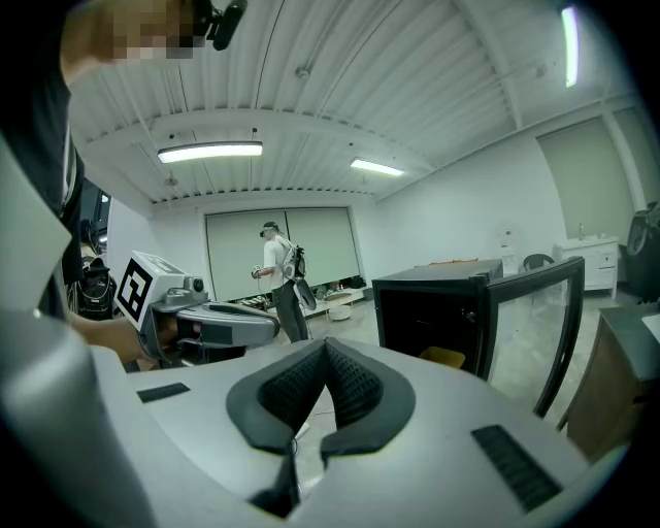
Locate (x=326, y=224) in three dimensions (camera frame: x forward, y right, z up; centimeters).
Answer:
(383.2, -6.3, 94.8)

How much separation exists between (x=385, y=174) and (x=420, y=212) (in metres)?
1.286

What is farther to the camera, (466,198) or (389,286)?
(466,198)

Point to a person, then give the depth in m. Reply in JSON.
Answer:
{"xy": [281, 275], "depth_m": 1.739}

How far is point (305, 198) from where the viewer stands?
354.3 centimetres

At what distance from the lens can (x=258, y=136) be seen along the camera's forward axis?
5.464 feet

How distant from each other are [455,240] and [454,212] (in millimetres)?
606

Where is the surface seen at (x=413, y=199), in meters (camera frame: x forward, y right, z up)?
(3.583, 2.176, 1.619)

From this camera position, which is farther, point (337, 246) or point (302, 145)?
point (337, 246)

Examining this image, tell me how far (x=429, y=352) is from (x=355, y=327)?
6.949 ft

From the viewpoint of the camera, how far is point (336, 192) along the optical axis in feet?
12.799

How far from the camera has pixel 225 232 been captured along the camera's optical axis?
285.6cm

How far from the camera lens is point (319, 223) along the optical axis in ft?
12.332

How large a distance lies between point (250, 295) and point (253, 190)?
2.262m

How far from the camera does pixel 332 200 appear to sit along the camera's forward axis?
382.2 cm

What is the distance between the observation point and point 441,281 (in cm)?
34.9

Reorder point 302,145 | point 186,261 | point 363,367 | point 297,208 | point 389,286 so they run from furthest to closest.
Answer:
1. point 297,208
2. point 186,261
3. point 302,145
4. point 389,286
5. point 363,367

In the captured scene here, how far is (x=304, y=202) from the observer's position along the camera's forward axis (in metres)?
3.521
